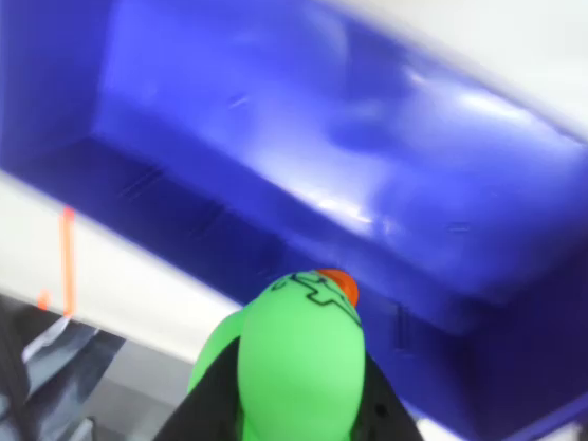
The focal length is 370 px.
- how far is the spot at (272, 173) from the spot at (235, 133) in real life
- 30 mm.
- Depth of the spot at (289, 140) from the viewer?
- 195 mm.
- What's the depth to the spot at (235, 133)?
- 200 mm.
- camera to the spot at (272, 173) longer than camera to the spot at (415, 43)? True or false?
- True.
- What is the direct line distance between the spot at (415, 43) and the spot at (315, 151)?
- 63 mm.
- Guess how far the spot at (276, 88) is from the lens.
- 188 mm.
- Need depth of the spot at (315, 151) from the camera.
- 194 mm.
